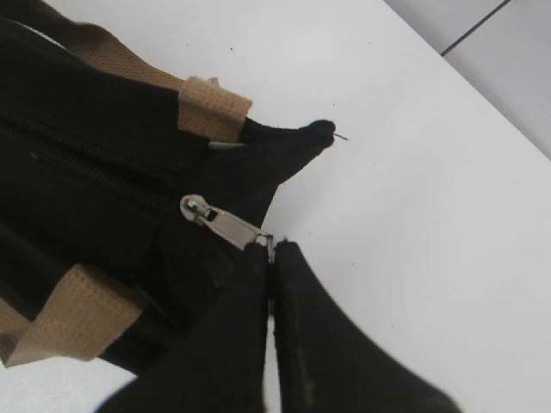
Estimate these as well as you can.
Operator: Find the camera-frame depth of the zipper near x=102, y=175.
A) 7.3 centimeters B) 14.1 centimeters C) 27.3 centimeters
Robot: B
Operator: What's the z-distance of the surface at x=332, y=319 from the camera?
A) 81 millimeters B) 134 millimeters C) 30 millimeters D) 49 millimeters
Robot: A
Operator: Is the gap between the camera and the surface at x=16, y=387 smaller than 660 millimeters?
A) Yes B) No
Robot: A
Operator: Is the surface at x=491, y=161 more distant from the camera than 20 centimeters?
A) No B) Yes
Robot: B
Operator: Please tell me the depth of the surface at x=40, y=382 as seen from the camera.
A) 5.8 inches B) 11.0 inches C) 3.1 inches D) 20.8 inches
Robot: B
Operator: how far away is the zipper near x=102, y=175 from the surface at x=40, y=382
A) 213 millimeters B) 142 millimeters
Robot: A
